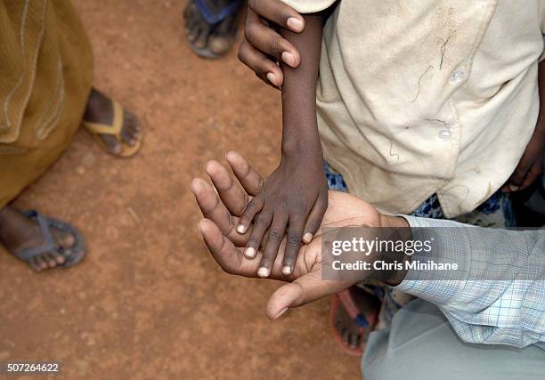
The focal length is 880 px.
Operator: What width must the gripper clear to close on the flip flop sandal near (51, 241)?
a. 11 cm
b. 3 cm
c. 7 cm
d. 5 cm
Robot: a.
